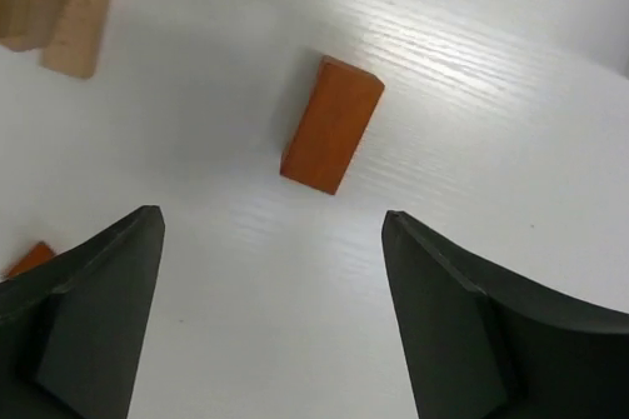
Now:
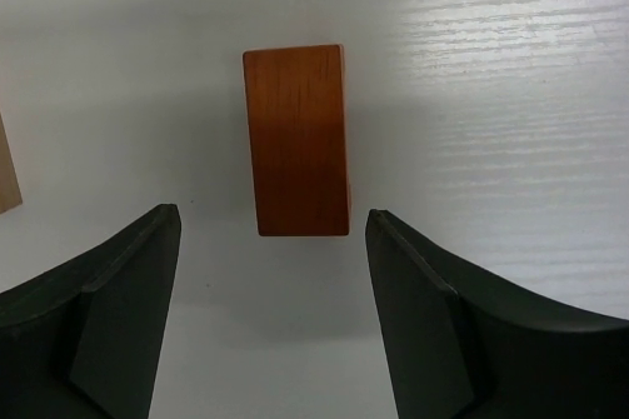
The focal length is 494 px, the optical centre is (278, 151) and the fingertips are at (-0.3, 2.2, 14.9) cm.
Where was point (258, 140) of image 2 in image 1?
[308, 119]
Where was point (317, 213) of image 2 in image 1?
[321, 176]
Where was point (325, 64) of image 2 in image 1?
[372, 93]
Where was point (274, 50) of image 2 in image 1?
[346, 71]
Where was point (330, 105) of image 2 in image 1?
[362, 119]
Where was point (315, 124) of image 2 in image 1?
[348, 126]
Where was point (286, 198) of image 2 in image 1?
[308, 160]
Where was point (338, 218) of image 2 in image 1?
[332, 185]
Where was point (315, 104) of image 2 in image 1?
[354, 114]
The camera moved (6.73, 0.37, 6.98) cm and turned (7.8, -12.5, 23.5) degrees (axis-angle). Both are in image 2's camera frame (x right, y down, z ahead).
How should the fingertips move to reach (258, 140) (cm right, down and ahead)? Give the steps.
Same point in image 1: (308, 119)
Lens distortion: small
Corrected for the turn = (308, 119) rotated by (-7.8, 12.5, -23.5) degrees = (414, 153)
Parallax in x = 414 - 258 = 156 px
Pixels from centre = 414 - 278 = 136 px
Depth = (focal length · move right - pixels from centre · move ahead) / parallax = (494 · 6.73 - 136 · 6.98) / 156 = (3324.62 - 949.28) / 156 = 2375.34 / 156 = 15.2 cm
Right of the camera = (x - centre x) · depth / focal length = (258 - 278) · 15.2 / 494 = -0.6 cm
Down from the camera = (y - centre y) · depth / focal length = (140 - 151) · 15.2 / 494 = -0.3 cm
Offset = (right, down, depth) - fingertips = (-0.6, -0.3, 15.2) - (-0.3, 2.2, 14.9) = (-0.3, -2.5, 0.3) cm
Is that point where the fingertips would close? no
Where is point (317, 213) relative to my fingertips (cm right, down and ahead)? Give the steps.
Same point in image 1: (321, 176)
Lens distortion: small
Corrected for the turn = (321, 176) rotated by (-7.8, 12.5, -23.5) degrees = (453, 202)
Parallax in x = 453 - 317 = 136 px
Pixels from centre = 453 - 278 = 175 px
Depth = (focal length · move right - pixels from centre · move ahead) / parallax = (494 · 6.73 - 175 · 6.98) / 136 = (3324.62 - 1221.5) / 136 = 2103.12 / 136 = 15.5 cm
Right of the camera = (x - centre x) · depth / focal length = (317 - 278) · 15.5 / 494 = 1.2 cm
Down from the camera = (y - centre y) · depth / focal length = (213 - 151) · 15.5 / 494 = 1.9 cm
Offset = (right, down, depth) - fingertips = (1.2, 1.9, 15.5) - (-0.3, 2.2, 14.9) = (1.5, -0.3, 0.6) cm
Is that point where the fingertips would close? yes
